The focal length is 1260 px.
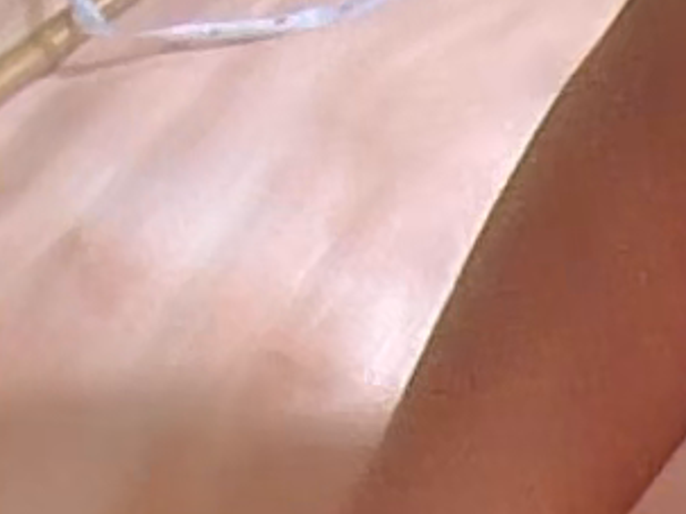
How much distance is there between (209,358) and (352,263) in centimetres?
7.2

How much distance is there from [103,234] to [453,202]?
152 millimetres

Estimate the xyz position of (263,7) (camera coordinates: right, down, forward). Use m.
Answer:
(-0.039, -0.123, 0.620)

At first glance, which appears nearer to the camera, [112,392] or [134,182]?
[112,392]

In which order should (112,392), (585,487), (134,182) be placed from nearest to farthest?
(585,487)
(112,392)
(134,182)

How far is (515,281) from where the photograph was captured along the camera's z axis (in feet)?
1.08

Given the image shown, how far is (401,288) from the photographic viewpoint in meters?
0.51

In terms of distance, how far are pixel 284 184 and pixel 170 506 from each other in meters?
0.16

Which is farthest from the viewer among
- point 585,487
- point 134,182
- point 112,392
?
point 134,182

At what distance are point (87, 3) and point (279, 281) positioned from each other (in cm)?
18.9

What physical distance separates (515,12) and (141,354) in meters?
0.25

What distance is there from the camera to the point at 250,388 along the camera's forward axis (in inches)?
19.40

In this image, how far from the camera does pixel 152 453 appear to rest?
47.9 centimetres

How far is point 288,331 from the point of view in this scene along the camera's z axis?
0.51 meters

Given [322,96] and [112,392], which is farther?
[322,96]

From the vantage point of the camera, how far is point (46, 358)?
511mm

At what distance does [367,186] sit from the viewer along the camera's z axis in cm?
54.9

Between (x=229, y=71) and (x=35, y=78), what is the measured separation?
0.301 ft

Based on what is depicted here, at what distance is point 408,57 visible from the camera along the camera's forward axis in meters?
0.59

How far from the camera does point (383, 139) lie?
0.57 meters

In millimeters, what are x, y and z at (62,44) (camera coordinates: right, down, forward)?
(-133, -101, 601)

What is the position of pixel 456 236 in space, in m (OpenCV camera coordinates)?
(0.047, -0.009, 0.526)
